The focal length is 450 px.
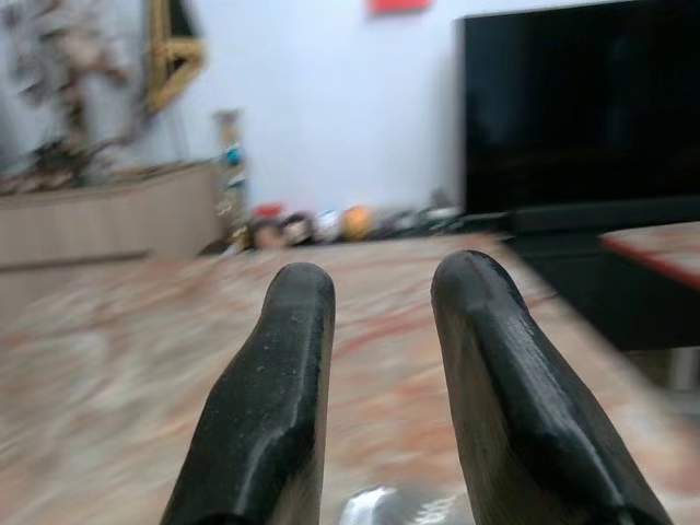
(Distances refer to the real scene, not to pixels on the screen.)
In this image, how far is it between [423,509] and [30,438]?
389 millimetres

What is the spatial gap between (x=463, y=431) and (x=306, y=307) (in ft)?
0.129

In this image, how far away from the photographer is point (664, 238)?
0.849m

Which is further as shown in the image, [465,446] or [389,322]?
[389,322]

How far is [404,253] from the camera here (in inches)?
34.55

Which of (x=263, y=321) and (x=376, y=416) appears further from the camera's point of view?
(x=376, y=416)

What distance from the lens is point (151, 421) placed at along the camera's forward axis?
434 mm

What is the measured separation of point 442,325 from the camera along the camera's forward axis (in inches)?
4.09

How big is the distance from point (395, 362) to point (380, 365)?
18 millimetres

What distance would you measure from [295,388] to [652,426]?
0.414m

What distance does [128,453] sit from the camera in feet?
1.289

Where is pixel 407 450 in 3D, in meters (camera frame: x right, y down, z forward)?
(0.043, 0.159, 0.364)

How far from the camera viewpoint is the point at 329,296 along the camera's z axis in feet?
0.310

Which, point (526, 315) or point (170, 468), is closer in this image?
point (526, 315)

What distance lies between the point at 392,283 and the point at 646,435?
42.5cm

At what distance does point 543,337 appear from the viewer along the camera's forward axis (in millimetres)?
71

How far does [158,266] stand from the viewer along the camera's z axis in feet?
3.128

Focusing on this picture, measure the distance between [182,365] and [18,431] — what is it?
16.6 centimetres

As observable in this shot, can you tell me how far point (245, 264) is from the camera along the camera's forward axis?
913 mm

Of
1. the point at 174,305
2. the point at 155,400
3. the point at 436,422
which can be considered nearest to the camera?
the point at 436,422

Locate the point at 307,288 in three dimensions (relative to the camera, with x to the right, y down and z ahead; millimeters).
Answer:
(-10, 6, 90)

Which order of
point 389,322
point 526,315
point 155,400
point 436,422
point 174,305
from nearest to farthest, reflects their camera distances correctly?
point 526,315 → point 436,422 → point 155,400 → point 389,322 → point 174,305

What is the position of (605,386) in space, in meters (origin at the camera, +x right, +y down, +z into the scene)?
(0.239, 0.122, 0.416)
